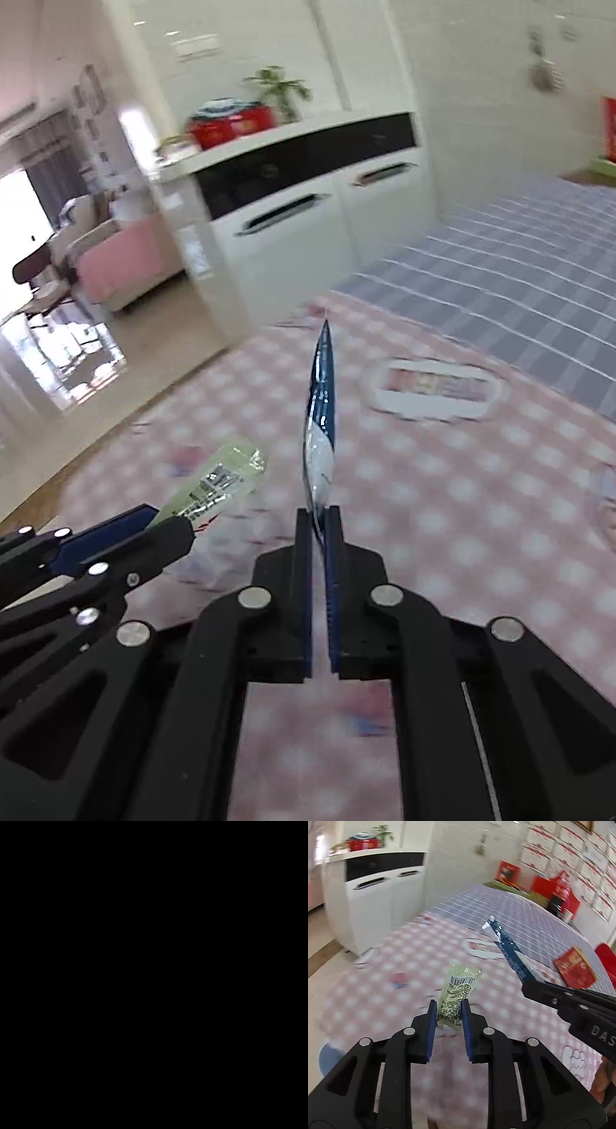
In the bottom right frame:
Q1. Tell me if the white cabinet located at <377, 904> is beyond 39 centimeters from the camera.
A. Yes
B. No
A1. A

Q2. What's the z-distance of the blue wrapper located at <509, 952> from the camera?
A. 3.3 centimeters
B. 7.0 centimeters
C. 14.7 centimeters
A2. C

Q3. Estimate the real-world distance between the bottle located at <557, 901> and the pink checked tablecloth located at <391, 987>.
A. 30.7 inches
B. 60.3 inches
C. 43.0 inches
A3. C

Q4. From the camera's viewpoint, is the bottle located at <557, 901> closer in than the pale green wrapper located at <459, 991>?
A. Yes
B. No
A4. B

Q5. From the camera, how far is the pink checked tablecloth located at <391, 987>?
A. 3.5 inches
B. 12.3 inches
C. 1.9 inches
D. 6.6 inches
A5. D

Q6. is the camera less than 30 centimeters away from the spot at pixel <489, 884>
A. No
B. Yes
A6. A

